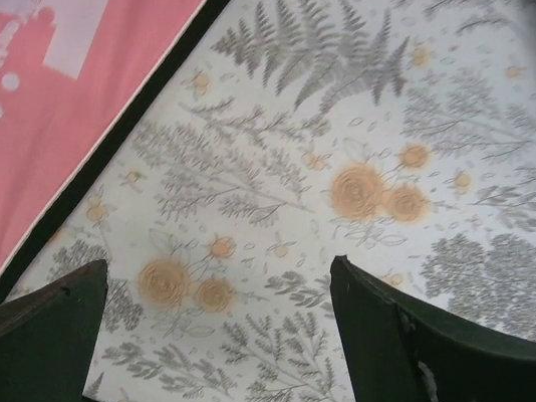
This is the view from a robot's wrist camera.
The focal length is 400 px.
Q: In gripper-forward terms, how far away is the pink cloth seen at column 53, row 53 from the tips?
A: ~188 millimeters
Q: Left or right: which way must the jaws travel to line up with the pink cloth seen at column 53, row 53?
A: left
